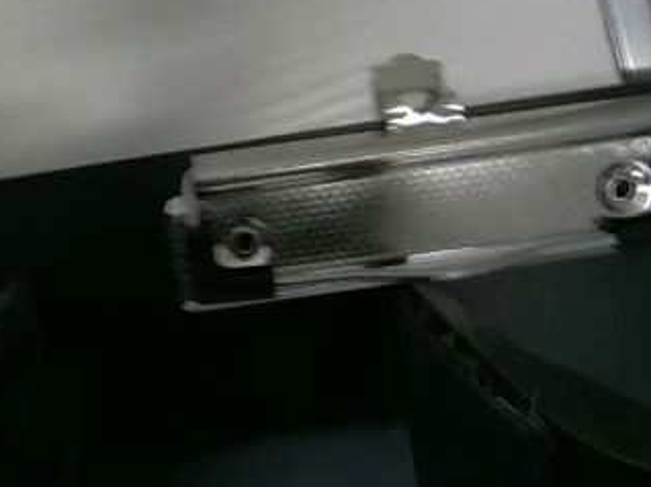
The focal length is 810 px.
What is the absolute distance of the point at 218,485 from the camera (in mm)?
158

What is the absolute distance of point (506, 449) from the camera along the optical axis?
9.4cm

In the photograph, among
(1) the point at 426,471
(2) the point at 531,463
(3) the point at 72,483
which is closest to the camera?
(2) the point at 531,463

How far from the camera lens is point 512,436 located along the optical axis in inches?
3.63

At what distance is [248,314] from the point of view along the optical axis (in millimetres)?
153

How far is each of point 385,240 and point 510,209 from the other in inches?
0.94

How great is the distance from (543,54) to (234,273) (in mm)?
73

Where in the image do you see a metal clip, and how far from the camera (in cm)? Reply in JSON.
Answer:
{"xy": [435, 207], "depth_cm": 15.1}

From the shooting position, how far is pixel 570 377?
0.337ft

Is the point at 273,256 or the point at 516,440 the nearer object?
the point at 516,440

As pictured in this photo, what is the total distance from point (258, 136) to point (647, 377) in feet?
0.290

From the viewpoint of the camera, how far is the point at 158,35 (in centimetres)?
14.6

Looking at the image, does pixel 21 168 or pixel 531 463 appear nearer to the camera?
pixel 531 463

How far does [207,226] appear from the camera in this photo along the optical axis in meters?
0.145

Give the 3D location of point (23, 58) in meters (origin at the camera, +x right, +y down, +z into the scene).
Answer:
(-0.056, -0.034, 0.143)

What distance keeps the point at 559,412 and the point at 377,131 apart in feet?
0.246

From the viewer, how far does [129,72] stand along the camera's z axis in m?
0.146

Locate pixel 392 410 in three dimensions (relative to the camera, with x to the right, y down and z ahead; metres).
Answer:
(0.012, 0.032, 0.161)
